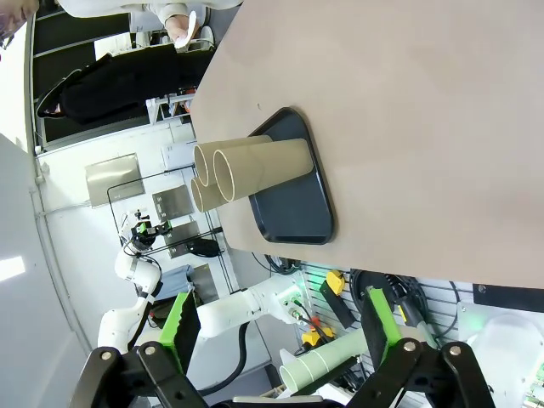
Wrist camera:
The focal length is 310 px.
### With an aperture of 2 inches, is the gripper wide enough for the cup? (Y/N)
N.

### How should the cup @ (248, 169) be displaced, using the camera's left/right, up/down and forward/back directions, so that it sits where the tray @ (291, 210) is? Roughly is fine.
Right by 3 inches, down by 2 inches and forward by 8 inches.

